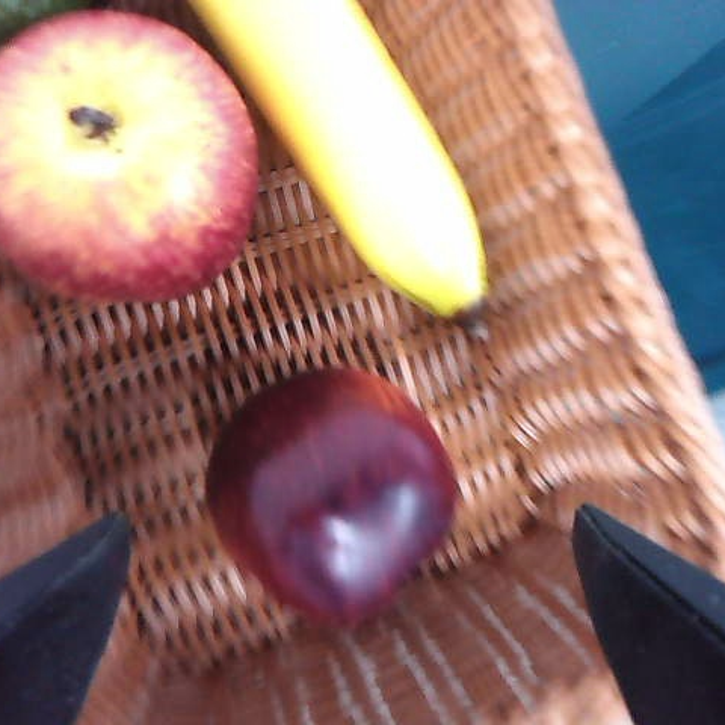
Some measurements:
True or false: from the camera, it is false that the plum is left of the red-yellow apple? true
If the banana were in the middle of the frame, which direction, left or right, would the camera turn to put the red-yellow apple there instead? left
